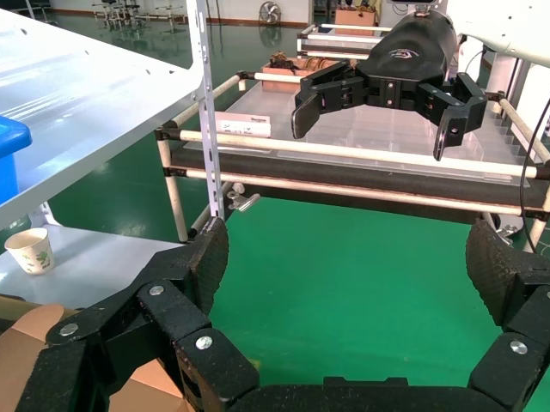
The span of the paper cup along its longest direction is 9.1cm.
